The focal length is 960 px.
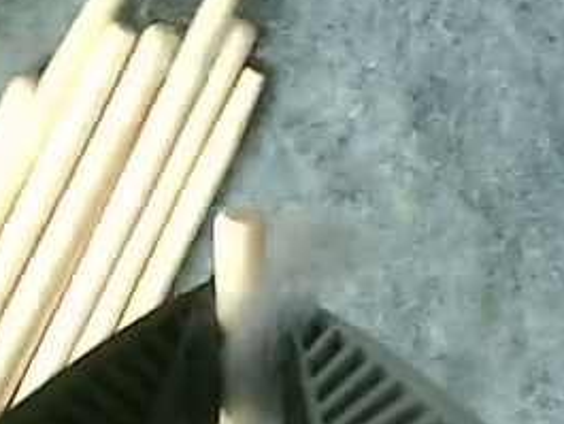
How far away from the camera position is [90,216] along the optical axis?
0.557 feet

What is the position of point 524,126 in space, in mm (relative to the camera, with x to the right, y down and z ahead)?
(42, -15, 164)

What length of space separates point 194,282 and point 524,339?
63 mm

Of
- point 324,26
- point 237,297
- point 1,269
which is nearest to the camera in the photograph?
point 237,297

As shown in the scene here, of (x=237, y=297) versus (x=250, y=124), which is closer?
(x=237, y=297)

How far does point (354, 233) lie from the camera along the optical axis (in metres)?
0.175

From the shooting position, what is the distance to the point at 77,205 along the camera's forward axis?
0.168 m

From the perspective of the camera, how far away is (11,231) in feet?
0.566

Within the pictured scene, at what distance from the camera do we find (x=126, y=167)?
0.166 meters

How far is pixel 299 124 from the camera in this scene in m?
0.165

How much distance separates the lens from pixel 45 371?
0.607 feet

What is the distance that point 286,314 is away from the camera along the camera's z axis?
131mm

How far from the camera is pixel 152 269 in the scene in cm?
17.4

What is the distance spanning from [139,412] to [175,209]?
0.066 m

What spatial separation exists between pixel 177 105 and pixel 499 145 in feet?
0.183

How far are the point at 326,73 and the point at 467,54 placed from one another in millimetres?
23

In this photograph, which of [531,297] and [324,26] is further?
[531,297]

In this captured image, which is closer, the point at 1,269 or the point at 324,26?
the point at 324,26

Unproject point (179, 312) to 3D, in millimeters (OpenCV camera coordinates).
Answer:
(-13, 13, 127)

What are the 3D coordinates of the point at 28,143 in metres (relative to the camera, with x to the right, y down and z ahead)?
(-0.043, -0.012, 0.163)

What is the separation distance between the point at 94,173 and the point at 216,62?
3.0 cm

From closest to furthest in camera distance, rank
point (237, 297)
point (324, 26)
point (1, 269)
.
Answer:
point (237, 297) → point (324, 26) → point (1, 269)

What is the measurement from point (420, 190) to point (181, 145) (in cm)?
4.3
